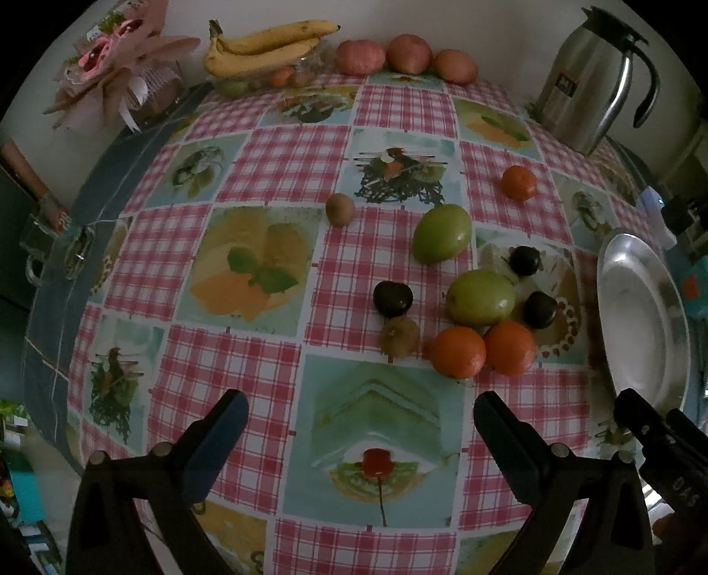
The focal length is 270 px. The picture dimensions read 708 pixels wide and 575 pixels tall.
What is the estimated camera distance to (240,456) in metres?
0.157

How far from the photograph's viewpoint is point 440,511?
0.141 m

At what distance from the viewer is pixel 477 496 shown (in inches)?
5.66

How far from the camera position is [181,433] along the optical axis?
159 mm

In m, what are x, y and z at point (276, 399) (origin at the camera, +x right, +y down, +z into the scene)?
(-0.056, 0.061, 0.173)

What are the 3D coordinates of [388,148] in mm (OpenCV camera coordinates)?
(32, -170, 247)

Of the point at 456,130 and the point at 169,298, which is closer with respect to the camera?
the point at 169,298

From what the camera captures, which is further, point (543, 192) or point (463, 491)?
point (543, 192)

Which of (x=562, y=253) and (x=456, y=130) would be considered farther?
(x=456, y=130)

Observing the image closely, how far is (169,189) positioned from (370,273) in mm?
267

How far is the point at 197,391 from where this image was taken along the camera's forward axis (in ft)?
0.568

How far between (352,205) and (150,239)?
0.220 metres

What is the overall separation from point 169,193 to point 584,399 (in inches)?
18.76

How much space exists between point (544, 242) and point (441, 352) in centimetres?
16.5

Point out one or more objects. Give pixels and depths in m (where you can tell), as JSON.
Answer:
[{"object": "checked tablecloth", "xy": [283, 168], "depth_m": 0.241}, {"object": "steel thermos jug", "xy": [593, 80]}]

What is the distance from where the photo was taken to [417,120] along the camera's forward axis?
262 millimetres

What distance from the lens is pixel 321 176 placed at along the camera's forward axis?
0.775ft

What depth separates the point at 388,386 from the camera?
0.177 m
